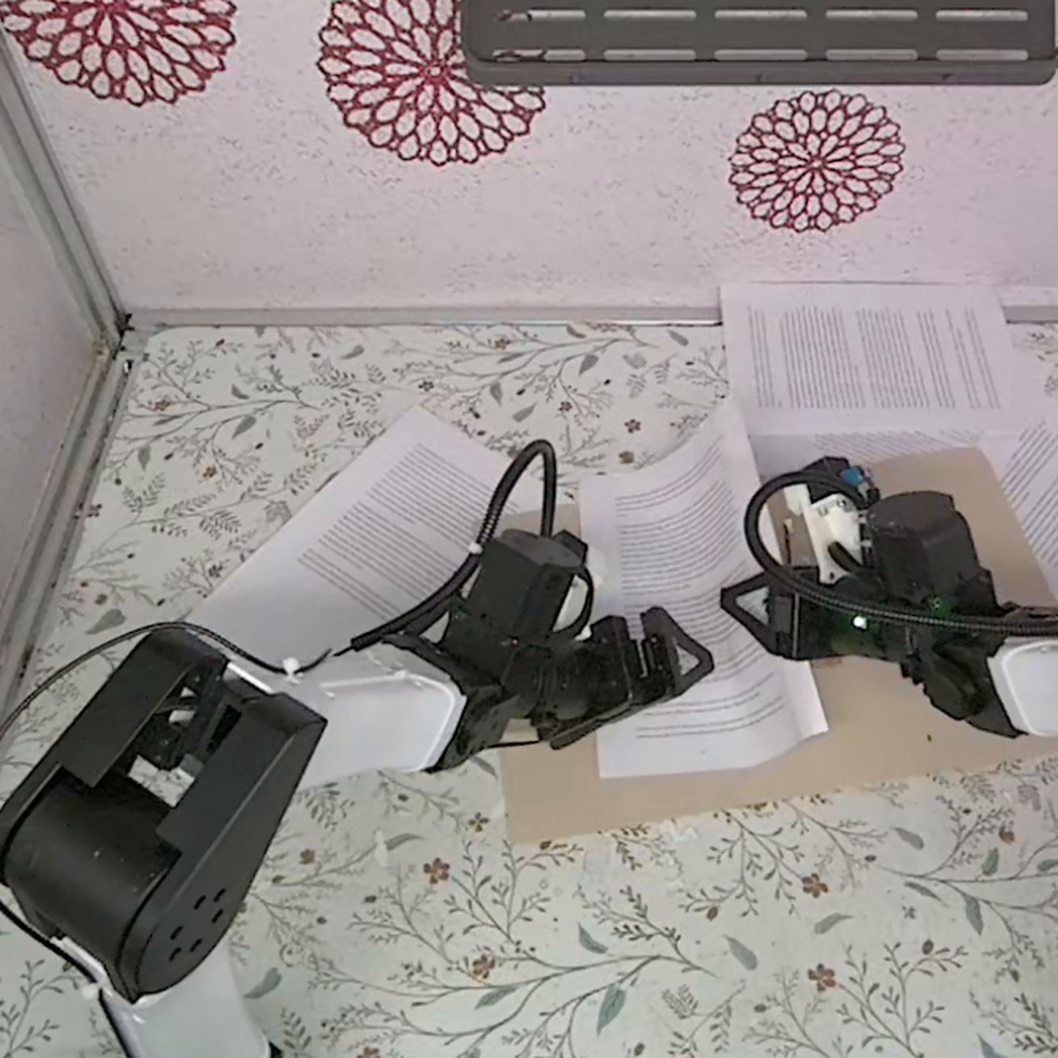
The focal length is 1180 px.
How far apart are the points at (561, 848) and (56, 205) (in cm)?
77.0
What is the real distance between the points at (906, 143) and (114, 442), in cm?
81.9
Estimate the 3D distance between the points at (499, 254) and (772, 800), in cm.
61.5
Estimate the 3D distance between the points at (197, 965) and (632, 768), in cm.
46.4
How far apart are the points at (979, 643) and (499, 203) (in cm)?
66.9
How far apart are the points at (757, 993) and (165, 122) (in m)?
0.896
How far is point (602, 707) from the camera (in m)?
0.836
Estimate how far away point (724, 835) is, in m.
0.889
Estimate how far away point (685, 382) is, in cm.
118.2
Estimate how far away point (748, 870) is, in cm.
87.2
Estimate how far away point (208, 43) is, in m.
1.037
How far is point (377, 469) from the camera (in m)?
1.110
